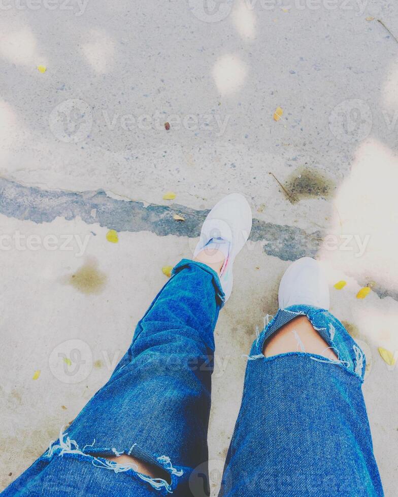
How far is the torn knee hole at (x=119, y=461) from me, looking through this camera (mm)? 561 mm
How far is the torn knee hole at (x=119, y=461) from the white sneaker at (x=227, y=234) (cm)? 46.2 cm
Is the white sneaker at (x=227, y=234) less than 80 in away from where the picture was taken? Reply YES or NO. YES
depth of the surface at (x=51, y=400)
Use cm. 85.5 cm
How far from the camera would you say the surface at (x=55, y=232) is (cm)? 92.2 cm
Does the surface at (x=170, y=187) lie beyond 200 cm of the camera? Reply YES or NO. NO
